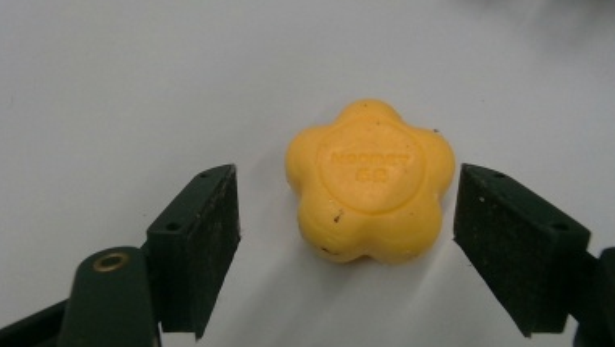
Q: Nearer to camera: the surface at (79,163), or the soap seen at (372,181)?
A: the soap seen at (372,181)
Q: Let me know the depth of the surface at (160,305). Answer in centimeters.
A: 7.0 cm
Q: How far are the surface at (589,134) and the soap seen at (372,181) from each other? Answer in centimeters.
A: 12.2 cm
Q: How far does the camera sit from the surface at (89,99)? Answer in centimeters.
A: 19.4 cm
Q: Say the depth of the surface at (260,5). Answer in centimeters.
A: 21.8 cm
